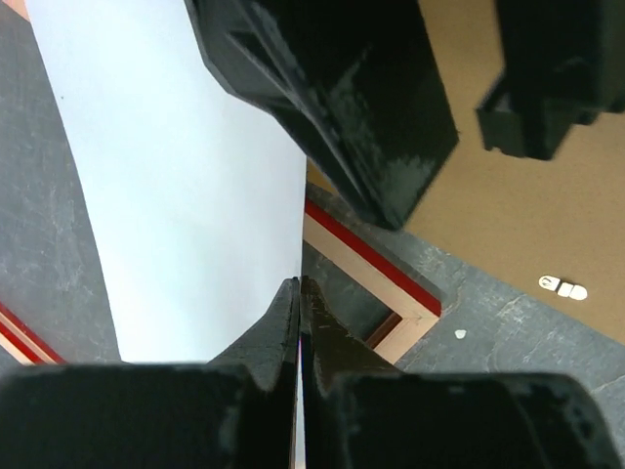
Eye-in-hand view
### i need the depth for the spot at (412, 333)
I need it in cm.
Roughly 25.9 centimetres.

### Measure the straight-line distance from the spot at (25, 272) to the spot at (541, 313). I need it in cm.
Roughly 44.6 centimetres.

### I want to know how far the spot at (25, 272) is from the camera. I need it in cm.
Roughly 40.9 centimetres.

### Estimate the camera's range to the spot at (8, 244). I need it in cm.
Roughly 40.5 centimetres.

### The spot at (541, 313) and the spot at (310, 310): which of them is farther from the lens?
The spot at (541, 313).

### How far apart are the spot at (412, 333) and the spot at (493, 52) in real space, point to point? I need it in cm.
Roughly 16.0 centimetres.

